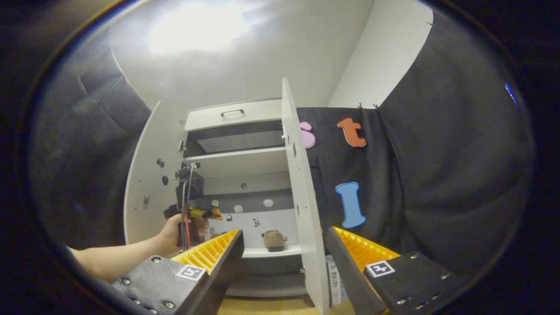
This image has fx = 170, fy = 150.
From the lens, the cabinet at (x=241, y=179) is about 90.9 centimeters away.
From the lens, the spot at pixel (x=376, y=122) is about 118.9 centimeters away.
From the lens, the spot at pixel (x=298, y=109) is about 124.5 centimeters away.
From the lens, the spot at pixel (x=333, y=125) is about 116.5 centimeters away.
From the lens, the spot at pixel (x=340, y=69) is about 194.8 centimeters away.
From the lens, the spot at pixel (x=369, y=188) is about 93.6 centimeters away.
